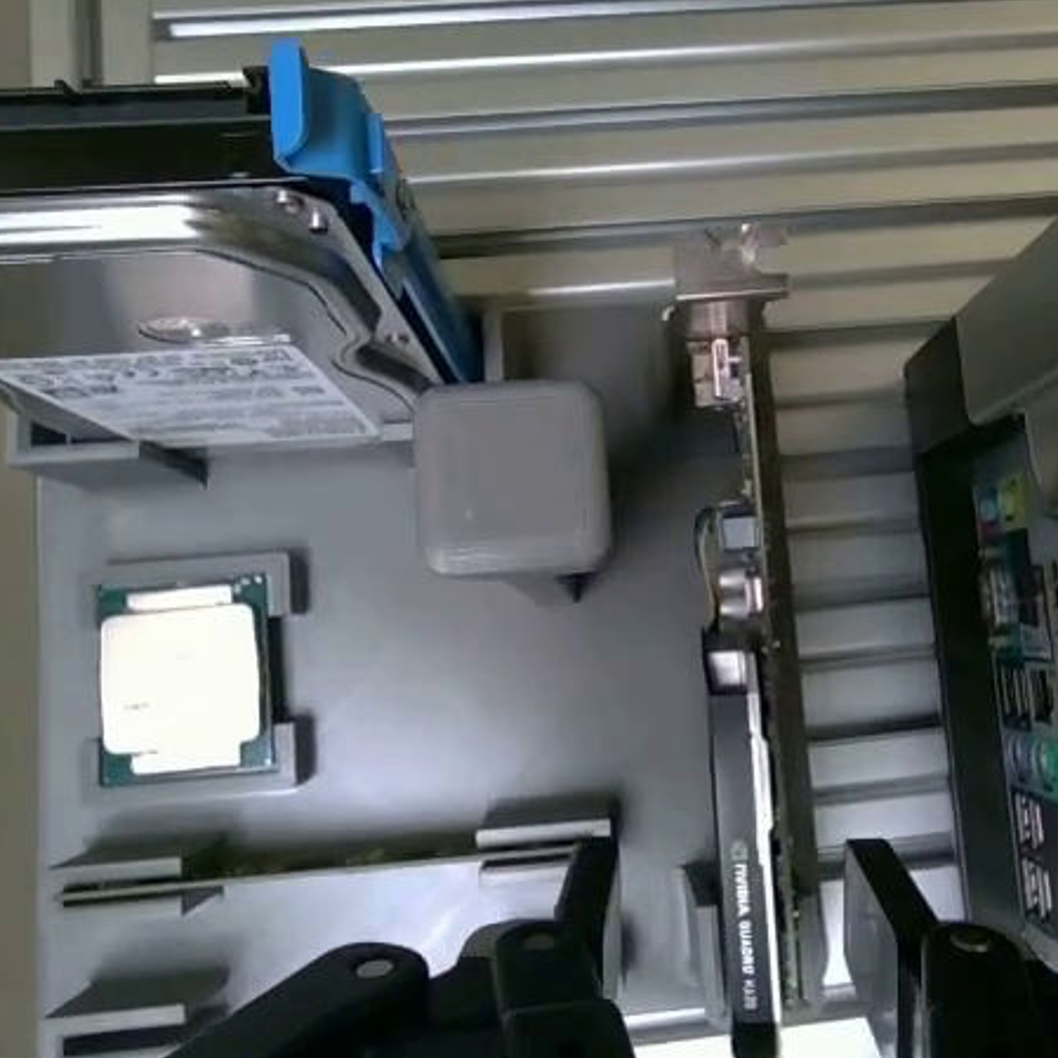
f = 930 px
Input: Is the width of the rounded grey block located at x=514, y=479 shorter than 10 millimeters? True or false?
Output: False.
Input: which way does the gpu move in the image to get to the blue carrier, up or down?
Output: up
Input: Moving the square silver processor chip so it sits at the blue carrier: farther from the camera, or closer to the camera?
Output: closer
